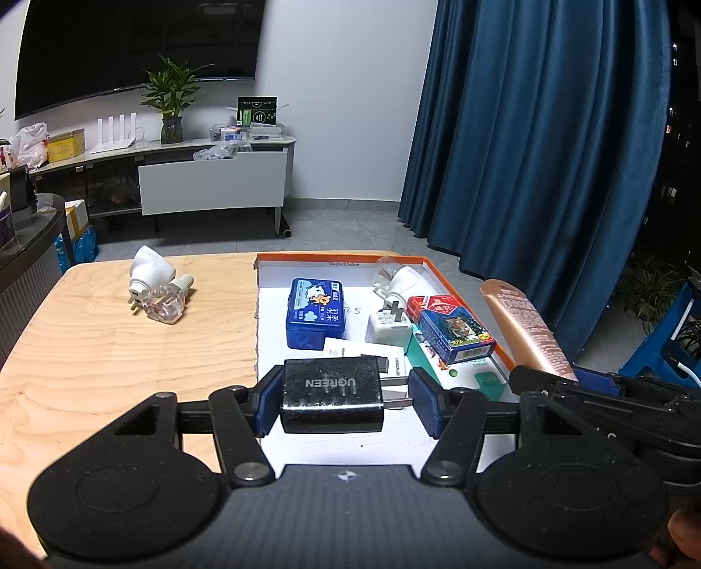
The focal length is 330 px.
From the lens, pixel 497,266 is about 121.7 cm away.
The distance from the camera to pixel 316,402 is 13.0 cm.
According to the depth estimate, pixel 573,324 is 88.2 cm from the camera.
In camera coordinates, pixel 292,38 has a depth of 123.5 cm.
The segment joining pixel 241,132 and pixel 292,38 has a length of 60.9 cm.
